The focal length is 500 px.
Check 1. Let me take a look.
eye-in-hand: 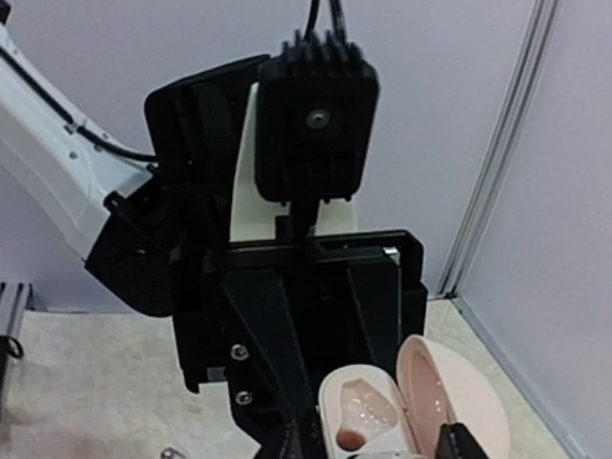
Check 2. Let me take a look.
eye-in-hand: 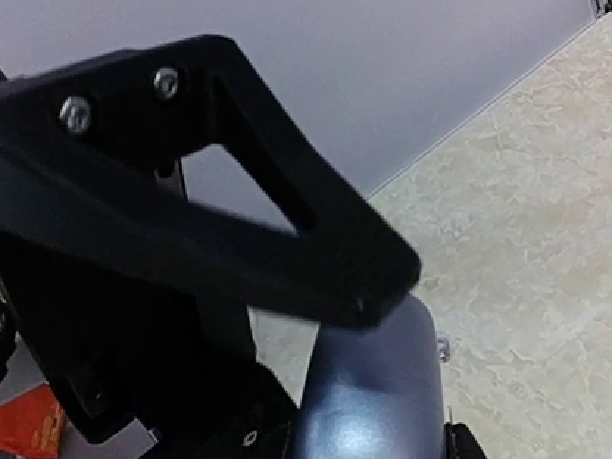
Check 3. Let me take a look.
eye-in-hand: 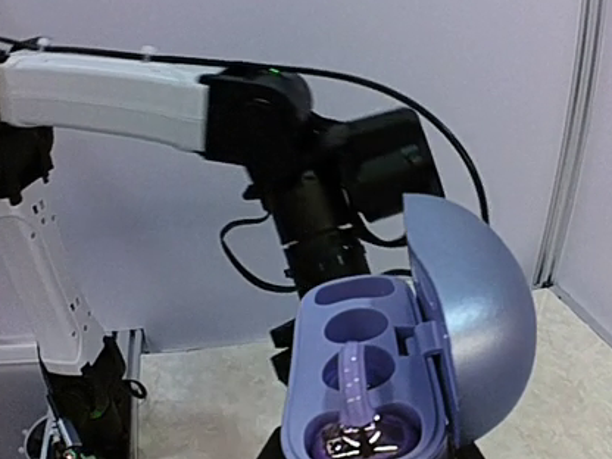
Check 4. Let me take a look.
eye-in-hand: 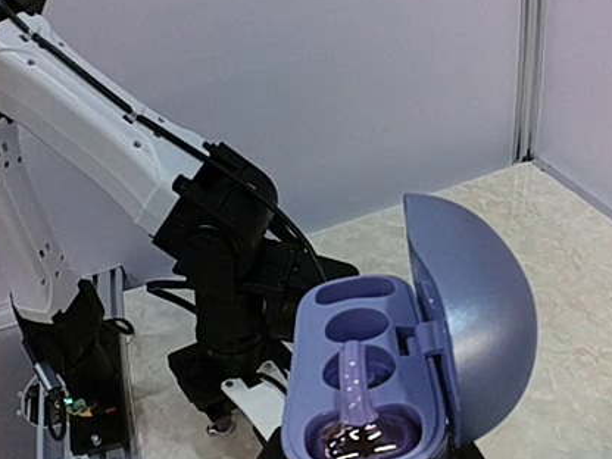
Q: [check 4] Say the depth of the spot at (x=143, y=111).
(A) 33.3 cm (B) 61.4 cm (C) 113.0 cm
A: A
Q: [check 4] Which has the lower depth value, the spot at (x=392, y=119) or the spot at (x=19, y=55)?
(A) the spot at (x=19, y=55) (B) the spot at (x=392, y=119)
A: A
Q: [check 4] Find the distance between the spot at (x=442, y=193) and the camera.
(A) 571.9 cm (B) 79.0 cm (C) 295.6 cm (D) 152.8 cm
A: B
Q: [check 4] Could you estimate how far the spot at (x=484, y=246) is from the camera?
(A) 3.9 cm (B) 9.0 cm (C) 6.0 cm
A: B
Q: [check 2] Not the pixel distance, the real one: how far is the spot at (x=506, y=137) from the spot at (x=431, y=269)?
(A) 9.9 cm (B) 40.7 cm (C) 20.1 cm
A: C
